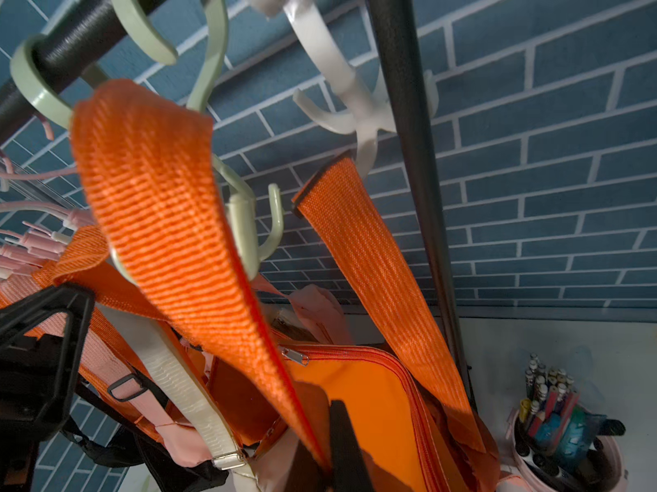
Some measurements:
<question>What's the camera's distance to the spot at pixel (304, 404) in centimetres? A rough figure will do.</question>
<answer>8 cm</answer>
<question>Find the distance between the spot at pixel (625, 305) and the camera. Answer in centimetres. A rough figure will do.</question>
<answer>46 cm</answer>
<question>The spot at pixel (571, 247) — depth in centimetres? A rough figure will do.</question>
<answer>39 cm</answer>
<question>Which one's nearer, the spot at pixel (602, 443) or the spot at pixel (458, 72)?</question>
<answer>the spot at pixel (458, 72)</answer>
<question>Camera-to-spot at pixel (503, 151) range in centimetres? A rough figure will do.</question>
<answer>32 cm</answer>
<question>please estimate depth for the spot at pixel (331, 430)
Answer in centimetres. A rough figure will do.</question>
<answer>8 cm</answer>
